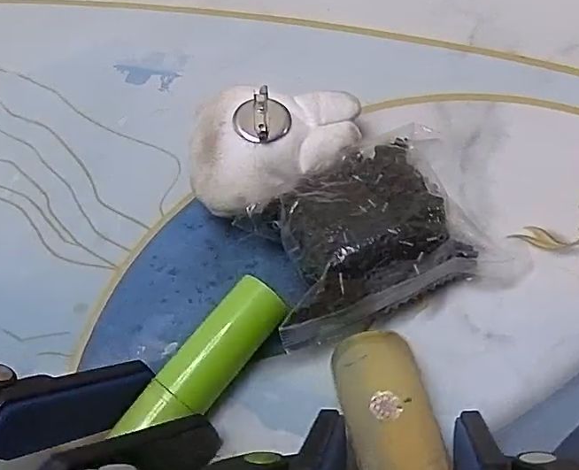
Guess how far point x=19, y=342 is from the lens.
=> Approximately 21.4 centimetres.
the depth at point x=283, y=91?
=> I'd estimate 25.0 centimetres.
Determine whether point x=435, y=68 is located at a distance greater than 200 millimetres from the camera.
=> Yes.
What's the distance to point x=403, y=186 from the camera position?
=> Estimated at 19.1 centimetres.
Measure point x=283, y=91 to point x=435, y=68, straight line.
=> Around 5.8 centimetres.
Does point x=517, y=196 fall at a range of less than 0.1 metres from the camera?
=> No.
